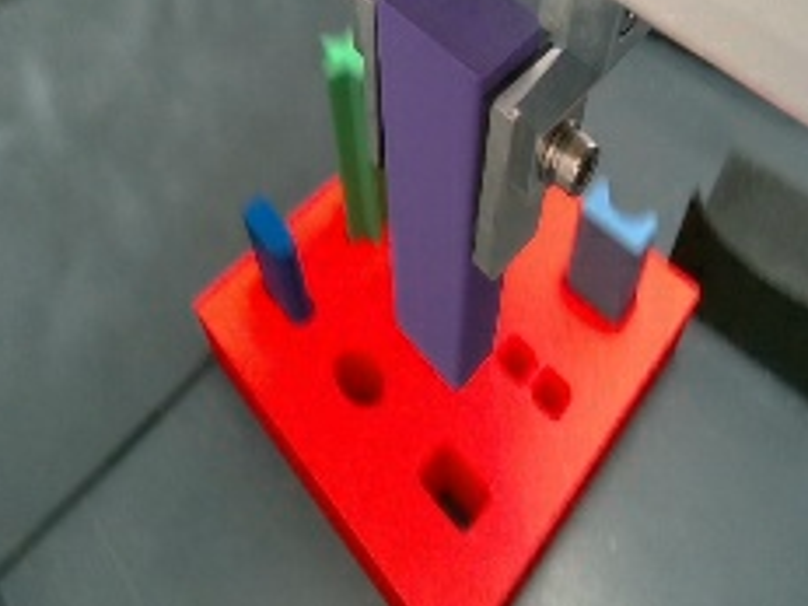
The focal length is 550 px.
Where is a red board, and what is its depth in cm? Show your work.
Position in the image: (435, 478)
Opposite edges: (236, 267), (583, 489)
Size in the image = sqrt((583 - 236)^2 + (489 - 267)^2) = 412 px
Real size ≈ 24.1 cm
Distance = focal length * real size / size in the image = 550 * 24.1 / 412 = 32.2 cm
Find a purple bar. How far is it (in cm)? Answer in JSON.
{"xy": [449, 40], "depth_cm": 12.2}
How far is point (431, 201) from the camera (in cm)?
15.2
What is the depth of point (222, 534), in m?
0.334
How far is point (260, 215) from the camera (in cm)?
31.7
